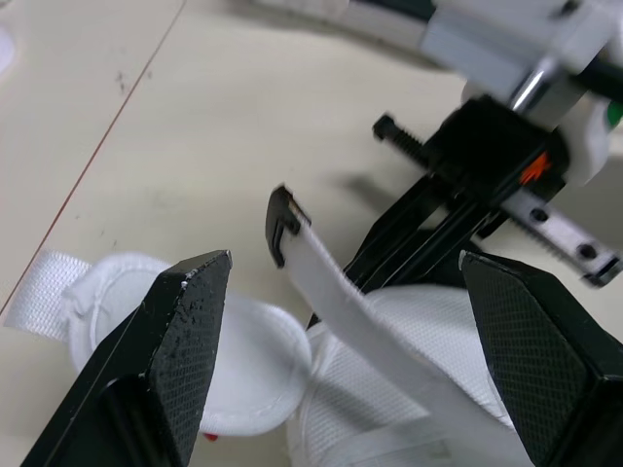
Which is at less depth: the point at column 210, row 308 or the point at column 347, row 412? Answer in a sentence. I'd say the point at column 210, row 308.
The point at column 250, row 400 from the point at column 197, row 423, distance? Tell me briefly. Somewhere around 5.5cm.
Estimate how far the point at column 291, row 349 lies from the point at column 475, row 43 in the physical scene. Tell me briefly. Roughly 11.5cm.
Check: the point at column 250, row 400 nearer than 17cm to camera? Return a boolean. True
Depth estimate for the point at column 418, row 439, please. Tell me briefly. 11.5cm or so.
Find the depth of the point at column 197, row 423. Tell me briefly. Roughly 7.5cm.
